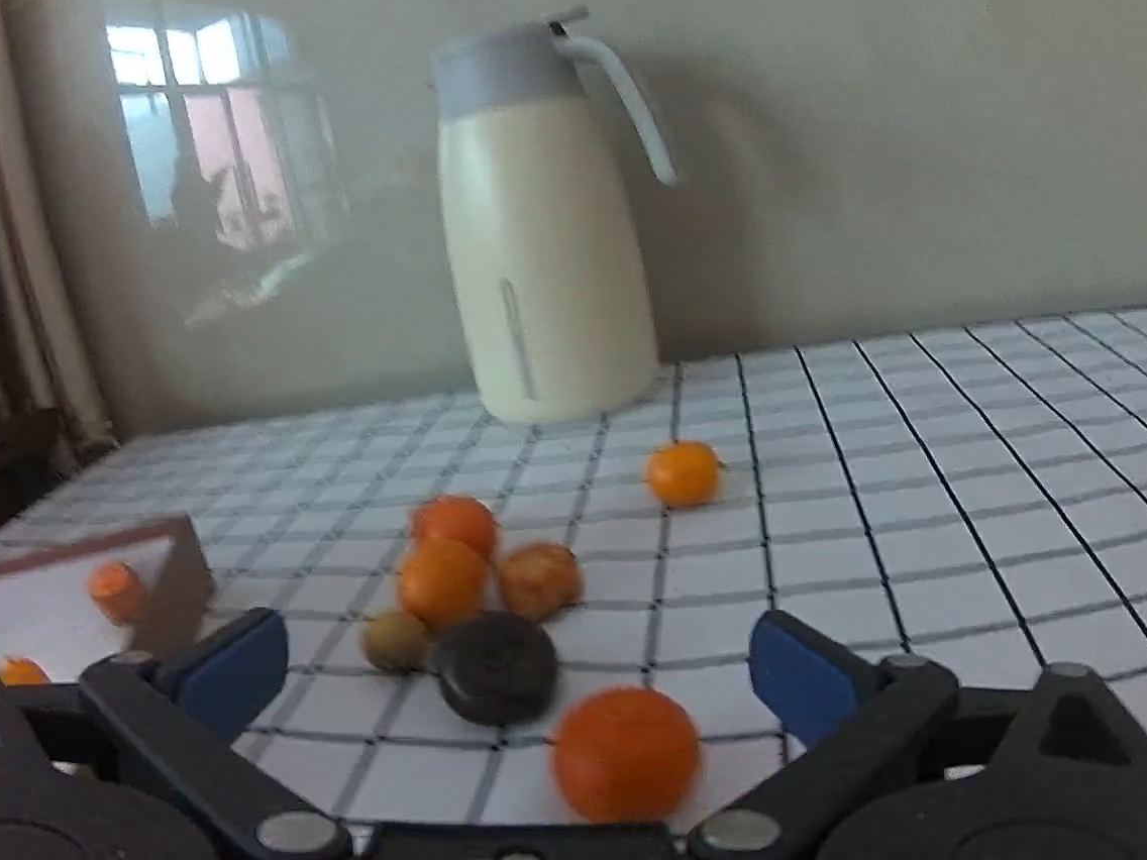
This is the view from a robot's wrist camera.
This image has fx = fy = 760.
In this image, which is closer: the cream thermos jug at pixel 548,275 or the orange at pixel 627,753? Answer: the orange
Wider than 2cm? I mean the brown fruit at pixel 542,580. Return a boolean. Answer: true
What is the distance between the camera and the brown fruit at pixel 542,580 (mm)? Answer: 300mm
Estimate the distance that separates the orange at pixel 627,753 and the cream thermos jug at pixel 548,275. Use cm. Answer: 34.1cm
